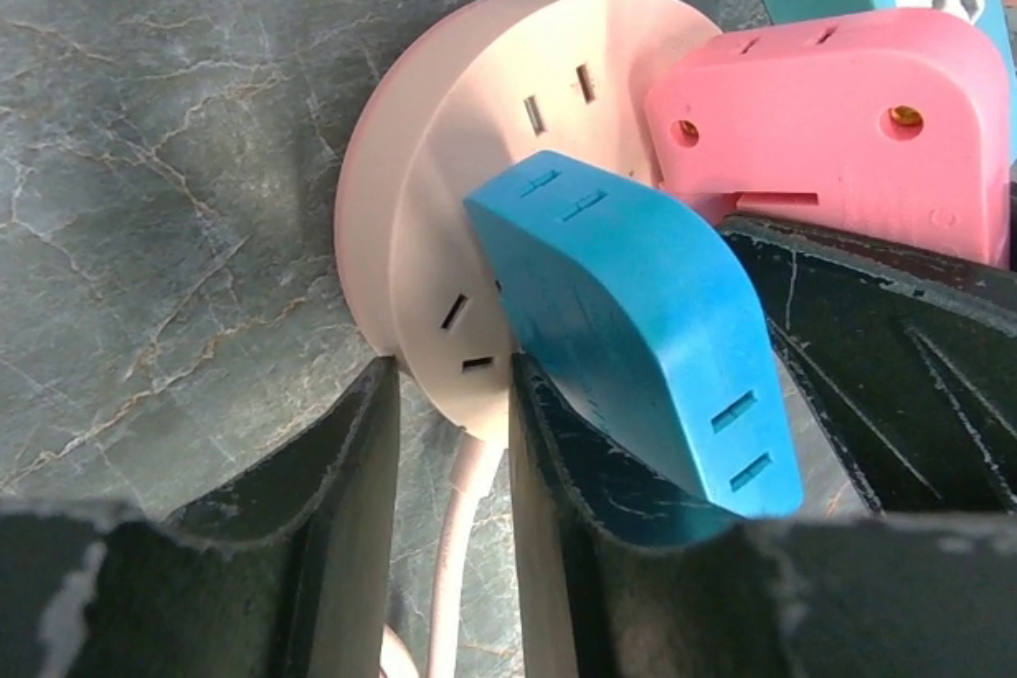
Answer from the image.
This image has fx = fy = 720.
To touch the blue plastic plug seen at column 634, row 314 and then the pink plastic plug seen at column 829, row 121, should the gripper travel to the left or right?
right
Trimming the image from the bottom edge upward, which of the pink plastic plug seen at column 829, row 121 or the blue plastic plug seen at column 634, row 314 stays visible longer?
the pink plastic plug
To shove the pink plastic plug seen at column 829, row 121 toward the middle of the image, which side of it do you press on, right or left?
right
